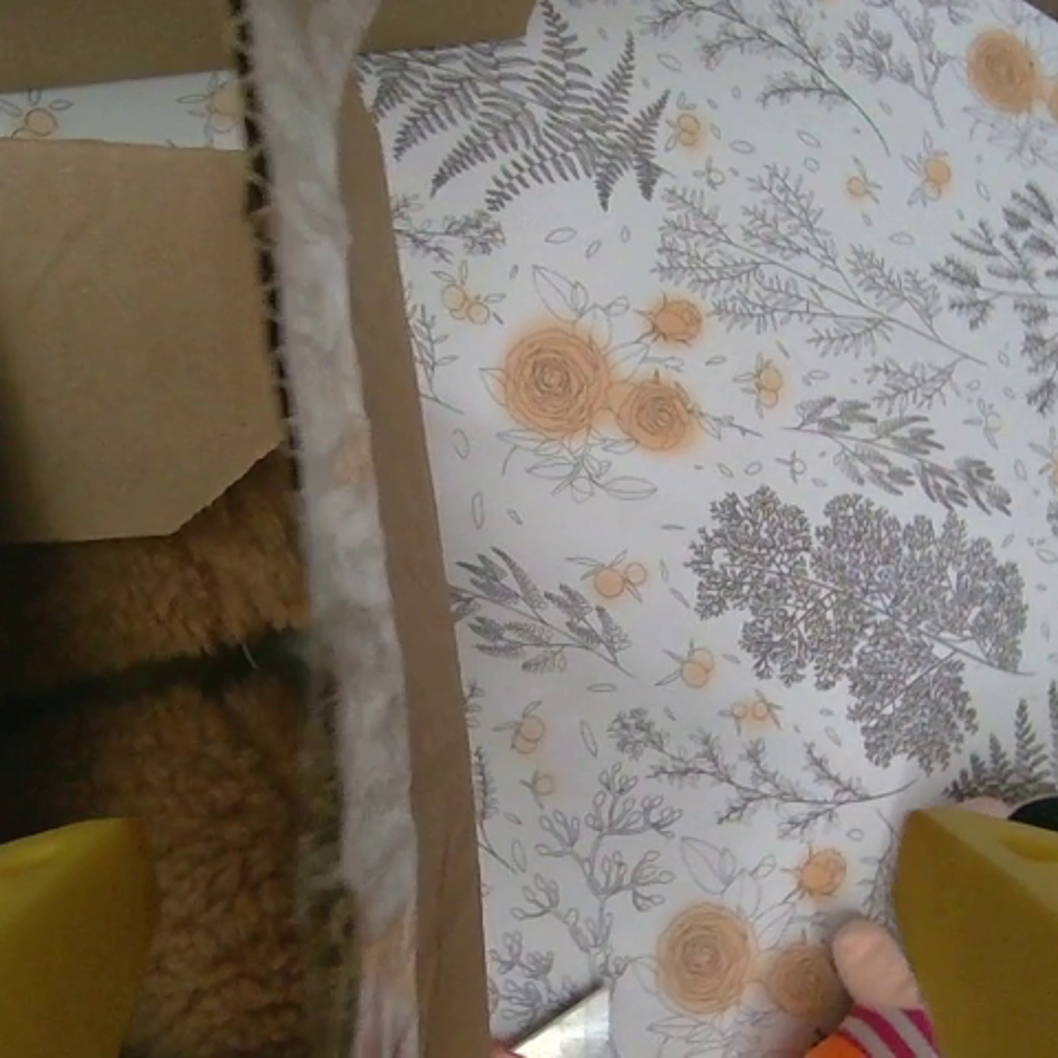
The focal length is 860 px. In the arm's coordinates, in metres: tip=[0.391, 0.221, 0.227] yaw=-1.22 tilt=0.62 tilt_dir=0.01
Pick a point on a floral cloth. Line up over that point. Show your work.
Floral cloth: at (810, 303)
Where the gripper would land: (375, 720)
Offset right in the image ≈ 0.176 m
Offset up in the image ≈ 0.163 m
Image right, in the arm's axes = (cos(yaw), sin(yaw)) = (cos(-1.22), sin(-1.22)) = (0.344, -0.939)
Image up, in the arm's axes = (-sin(yaw), cos(yaw)) = (0.939, 0.344)
Move = offset right × image right + offset up × image up = 0.176 × (0.344, -0.939) + 0.163 × (0.939, 0.344) = (0.214, -0.109) m
New position = tip + move = (0.391, 0.221) + (0.214, -0.109) = (0.605, 0.112) m
Length of the move = √(0.214² + (-0.109)²) = 0.240 m
Lined up before moving (within 0.02 m)? 0.240 ≥ 0.02, so no
